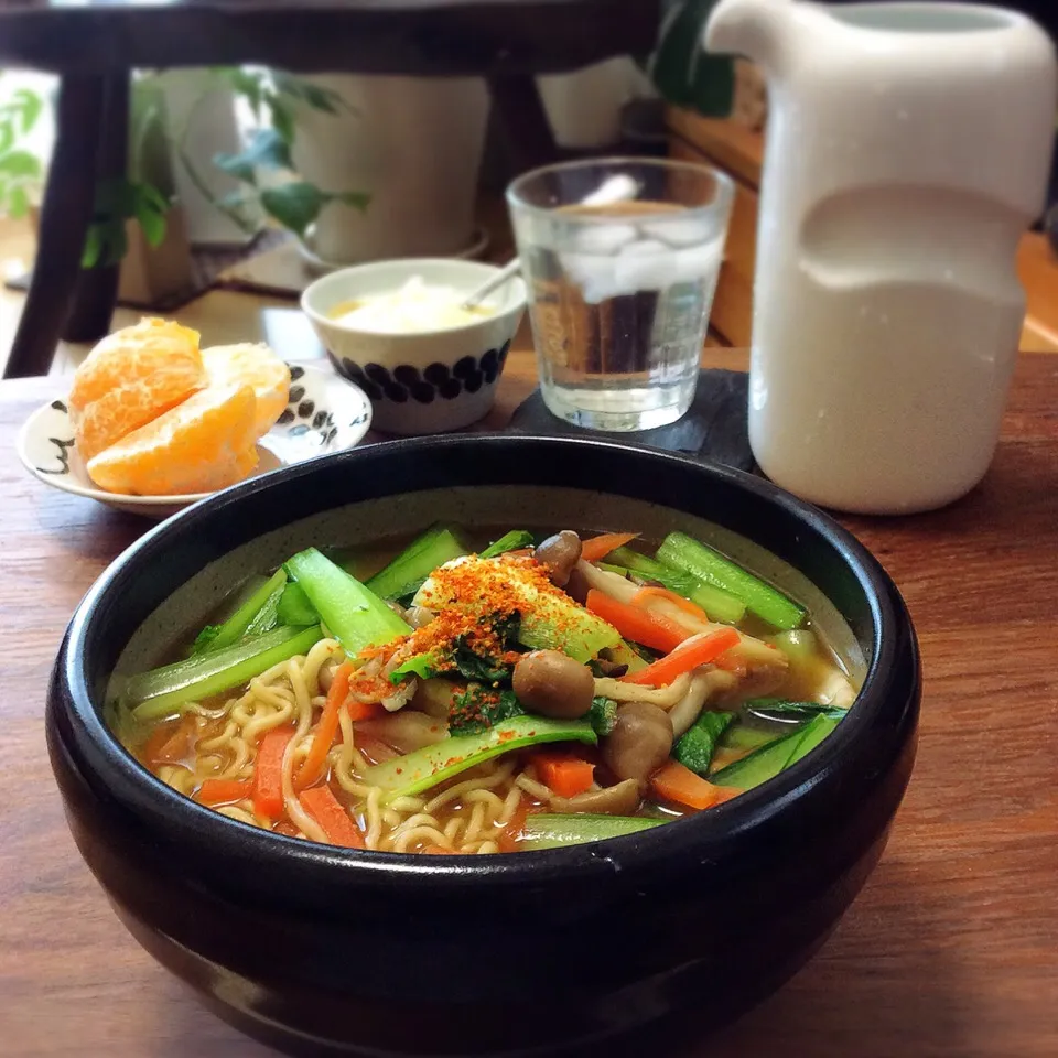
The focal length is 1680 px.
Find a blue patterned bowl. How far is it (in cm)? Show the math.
Pixel: (418, 357)
Edge pixels: (301, 306), (501, 370)
Size in pixels = sqrt((501 - 301)^2 + (370 - 306)^2) = 210 px
Real size ≈ 7.9 cm
Distance from the camera = focal length * real size / size in pixels = 1680 * 7.9 / 210 = 63.2 cm
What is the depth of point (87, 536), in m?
0.562
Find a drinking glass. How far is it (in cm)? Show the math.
Pixel: (619, 283)
Edge pixels: (615, 429), (624, 158)
Size in pixels = sqrt((624 - 615)^2 + (429 - 158)^2) = 271 px
Real size ≈ 10.0 cm
Distance from the camera = focal length * real size / size in pixels = 1680 * 10.0 / 271 = 62.0 cm
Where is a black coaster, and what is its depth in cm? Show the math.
Pixel: (684, 434)
Edge pixels: (510, 423), (746, 423)
Size in pixels = 746 - 510 = 236 px
Real size ≈ 8.6 cm
Distance from the camera = focal length * real size / size in pixels = 1680 * 8.6 / 236 = 61.2 cm
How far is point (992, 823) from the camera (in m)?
0.438
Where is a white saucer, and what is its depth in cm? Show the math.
Pixel: (285, 443)
Edge pixels: (28, 470), (368, 410)
Size in pixels = sqrt((368 - 28)^2 + (470 - 410)^2) = 345 px
Real size ≈ 12.4 cm
Distance from the camera = focal length * real size / size in pixels = 1680 * 12.4 / 345 = 60.4 cm
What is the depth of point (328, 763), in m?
0.436
